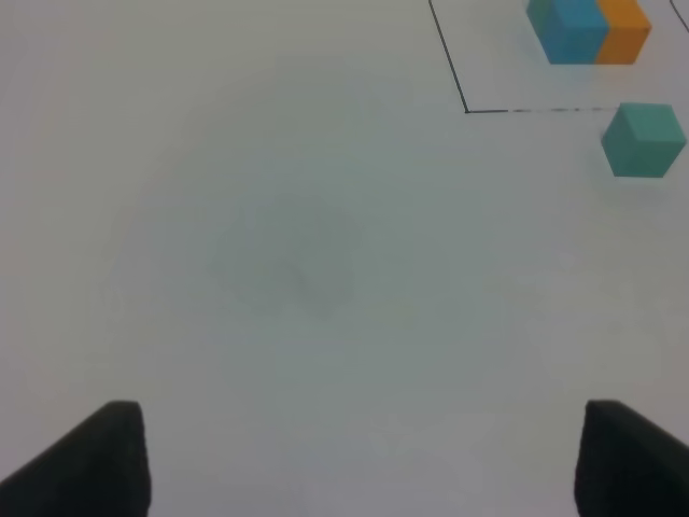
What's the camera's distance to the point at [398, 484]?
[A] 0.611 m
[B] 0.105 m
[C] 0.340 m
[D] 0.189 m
[C] 0.340 m
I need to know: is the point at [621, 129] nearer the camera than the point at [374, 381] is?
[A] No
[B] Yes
[A] No
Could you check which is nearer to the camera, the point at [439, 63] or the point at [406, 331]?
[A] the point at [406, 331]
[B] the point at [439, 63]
[A] the point at [406, 331]
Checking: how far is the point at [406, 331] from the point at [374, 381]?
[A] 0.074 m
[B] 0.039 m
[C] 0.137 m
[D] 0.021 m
[B] 0.039 m
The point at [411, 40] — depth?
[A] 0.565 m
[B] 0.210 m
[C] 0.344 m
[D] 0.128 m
[A] 0.565 m
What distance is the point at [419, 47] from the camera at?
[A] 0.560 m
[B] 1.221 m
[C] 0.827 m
[A] 0.560 m
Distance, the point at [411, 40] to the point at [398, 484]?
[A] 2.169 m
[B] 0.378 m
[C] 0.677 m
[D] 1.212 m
[B] 0.378 m
